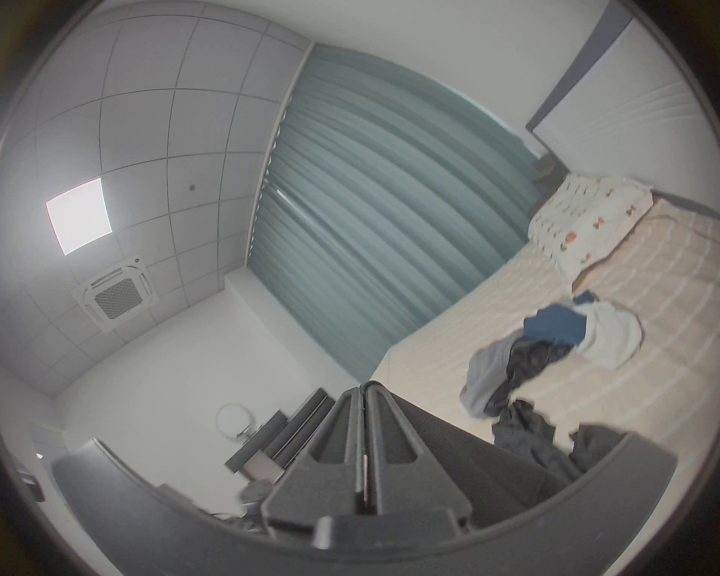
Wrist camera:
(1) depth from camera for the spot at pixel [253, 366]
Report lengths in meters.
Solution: It's about 2.616 m away.
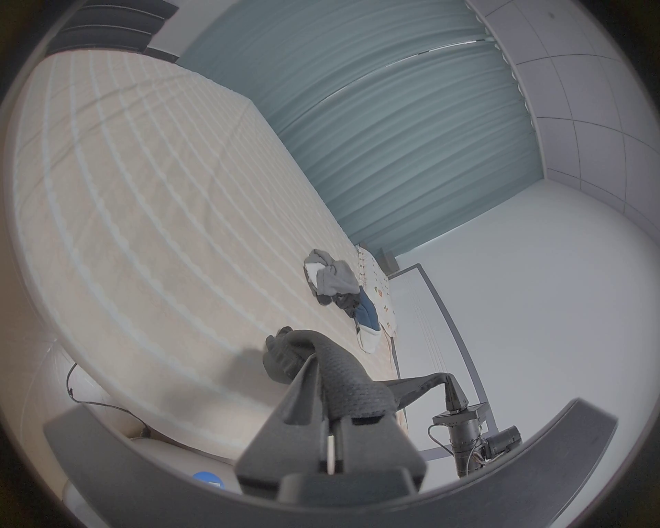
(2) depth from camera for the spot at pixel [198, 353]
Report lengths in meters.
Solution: It's about 0.218 m away.
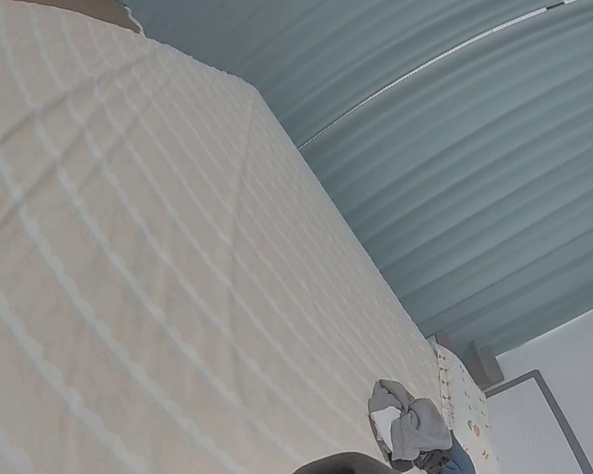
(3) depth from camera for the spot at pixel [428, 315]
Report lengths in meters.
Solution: It's about 1.725 m away.
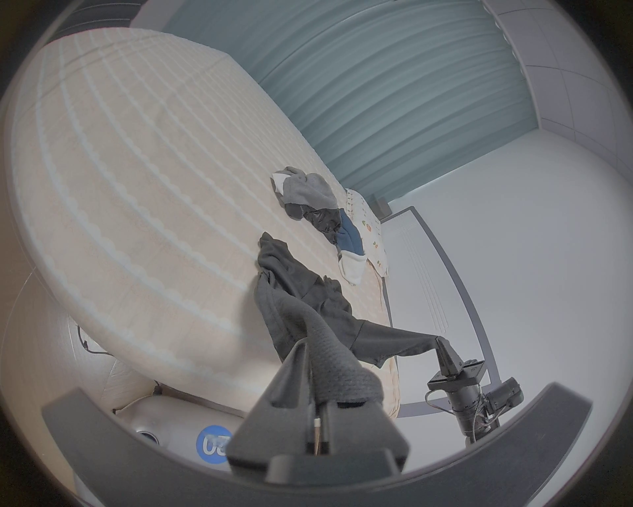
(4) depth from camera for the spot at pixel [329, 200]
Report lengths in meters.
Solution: It's about 0.548 m away.
